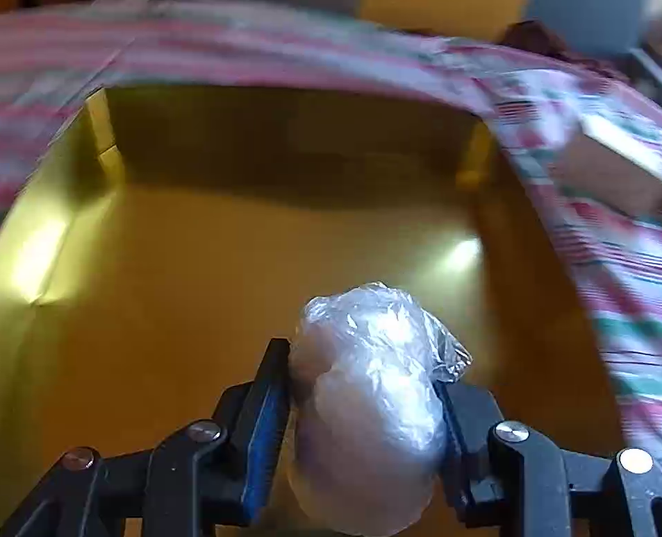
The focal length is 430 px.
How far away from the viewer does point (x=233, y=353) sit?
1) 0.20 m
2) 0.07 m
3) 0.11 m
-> 1
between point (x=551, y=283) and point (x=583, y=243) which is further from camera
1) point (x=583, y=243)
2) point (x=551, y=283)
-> 1
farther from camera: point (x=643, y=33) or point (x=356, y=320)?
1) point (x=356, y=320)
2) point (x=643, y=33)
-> 2
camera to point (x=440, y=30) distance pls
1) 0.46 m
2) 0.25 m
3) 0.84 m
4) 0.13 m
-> 3
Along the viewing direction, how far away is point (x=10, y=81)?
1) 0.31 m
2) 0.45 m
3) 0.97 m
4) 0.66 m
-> 1
